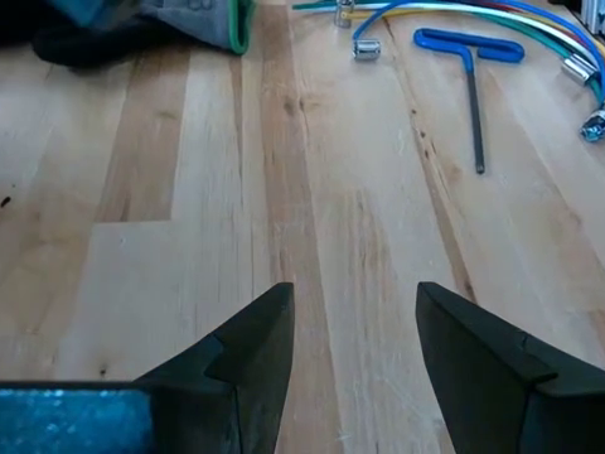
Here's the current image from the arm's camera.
Give me the depth of the spot at pixel (357, 169).
28.3 cm or so.

What's the z-distance of the spot at pixel (87, 174) from the camera?
The camera is 27.0 cm from the spot at pixel (87, 174).

From the camera's viewpoint, is the spot at pixel (74, 416) closer in than the spot at pixel (419, 160)?
Yep.

What's the range from the camera to the spot at pixel (299, 357)?
20.5 cm from the camera.

Estimate depth: the spot at pixel (92, 318).
That's 21.3 cm.

